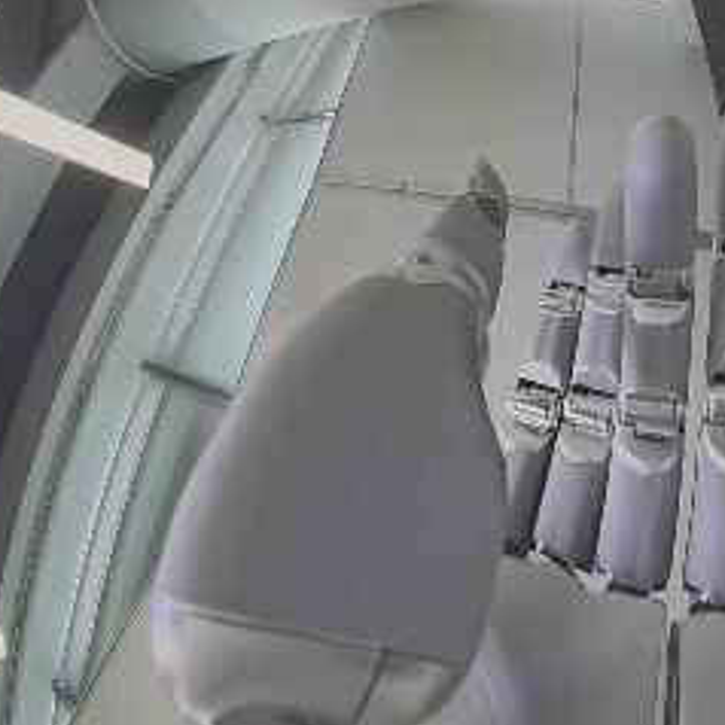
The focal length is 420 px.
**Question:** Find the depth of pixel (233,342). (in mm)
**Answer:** 1558 millimetres

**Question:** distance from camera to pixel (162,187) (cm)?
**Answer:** 155.3 centimetres

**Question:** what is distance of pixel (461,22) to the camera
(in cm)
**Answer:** 144.8 centimetres

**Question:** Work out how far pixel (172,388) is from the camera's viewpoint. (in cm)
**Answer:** 159.5 centimetres

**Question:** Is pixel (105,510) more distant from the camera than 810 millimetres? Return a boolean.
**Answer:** true

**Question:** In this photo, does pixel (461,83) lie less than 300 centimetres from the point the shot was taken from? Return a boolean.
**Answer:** true

